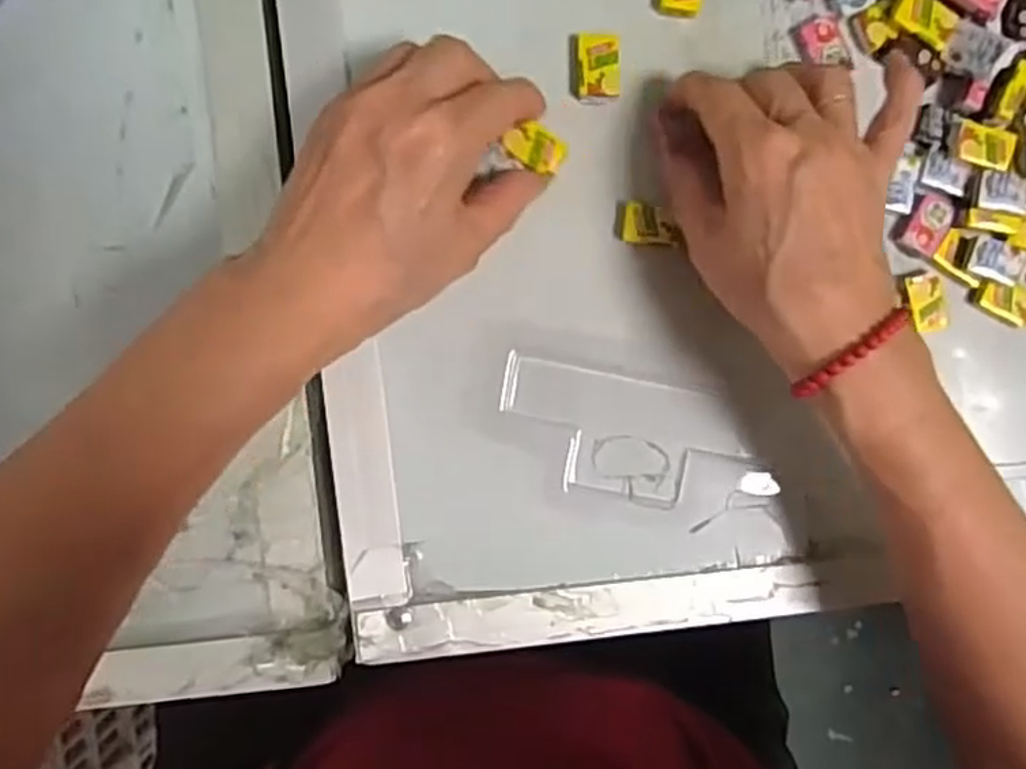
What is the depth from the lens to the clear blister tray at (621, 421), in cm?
37.6
